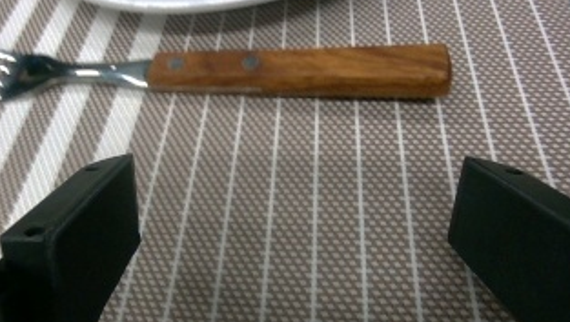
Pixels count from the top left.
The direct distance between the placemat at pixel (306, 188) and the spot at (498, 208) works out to 5.2 cm.
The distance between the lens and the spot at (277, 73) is 12.7 cm.
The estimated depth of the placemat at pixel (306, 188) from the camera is 11.7 cm.
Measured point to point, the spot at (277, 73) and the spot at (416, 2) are 6.6 cm apart.
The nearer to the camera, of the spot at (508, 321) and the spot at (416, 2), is the spot at (508, 321).
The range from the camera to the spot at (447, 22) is 14.6 cm.
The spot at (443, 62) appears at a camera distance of 12.0 cm.
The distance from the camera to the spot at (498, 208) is 7.8 cm.
